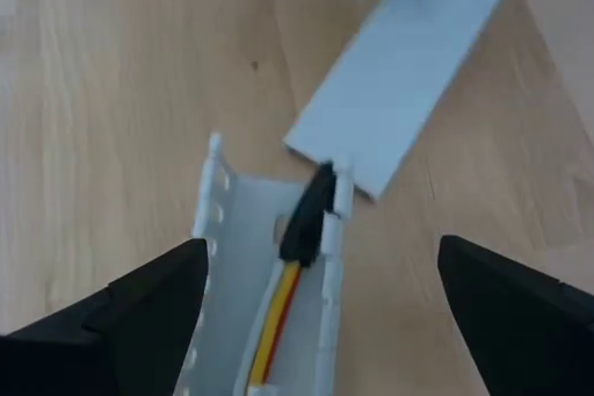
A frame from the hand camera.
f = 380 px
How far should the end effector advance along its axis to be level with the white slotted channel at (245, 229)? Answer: 2.3 in
